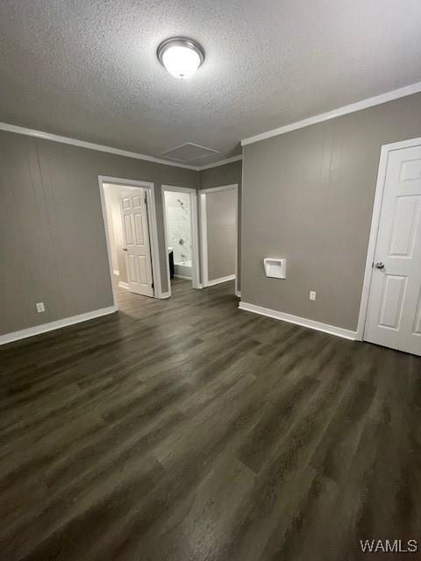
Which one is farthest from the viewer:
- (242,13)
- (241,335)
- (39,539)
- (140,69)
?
(241,335)

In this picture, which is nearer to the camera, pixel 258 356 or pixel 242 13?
pixel 242 13

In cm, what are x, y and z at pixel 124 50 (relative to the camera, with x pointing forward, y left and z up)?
(163, 61, 162)

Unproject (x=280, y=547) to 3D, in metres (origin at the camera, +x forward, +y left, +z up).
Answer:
(1.00, -0.30, -1.15)

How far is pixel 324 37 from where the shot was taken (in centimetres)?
156

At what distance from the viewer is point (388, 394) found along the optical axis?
189cm

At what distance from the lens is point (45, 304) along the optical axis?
3182mm

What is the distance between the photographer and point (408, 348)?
8.03 ft

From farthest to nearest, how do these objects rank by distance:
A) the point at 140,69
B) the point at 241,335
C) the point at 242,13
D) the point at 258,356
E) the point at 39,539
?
the point at 241,335, the point at 258,356, the point at 140,69, the point at 242,13, the point at 39,539

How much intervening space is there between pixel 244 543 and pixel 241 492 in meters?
0.21

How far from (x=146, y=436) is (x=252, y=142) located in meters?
3.62

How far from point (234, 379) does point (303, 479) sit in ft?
2.95

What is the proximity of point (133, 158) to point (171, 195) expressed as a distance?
9.15 feet

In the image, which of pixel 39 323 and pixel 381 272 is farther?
pixel 39 323

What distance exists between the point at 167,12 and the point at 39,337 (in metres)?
3.49

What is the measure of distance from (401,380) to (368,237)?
56.7 inches

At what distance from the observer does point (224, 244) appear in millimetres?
5578

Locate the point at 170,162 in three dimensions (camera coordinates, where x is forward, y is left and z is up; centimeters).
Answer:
(427, 74, 218)

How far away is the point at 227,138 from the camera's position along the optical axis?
129 inches

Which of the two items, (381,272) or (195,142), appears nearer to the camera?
(381,272)

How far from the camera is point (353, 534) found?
3.40 ft

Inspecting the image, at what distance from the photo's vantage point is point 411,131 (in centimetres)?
217

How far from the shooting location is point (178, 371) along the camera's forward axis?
2248 millimetres
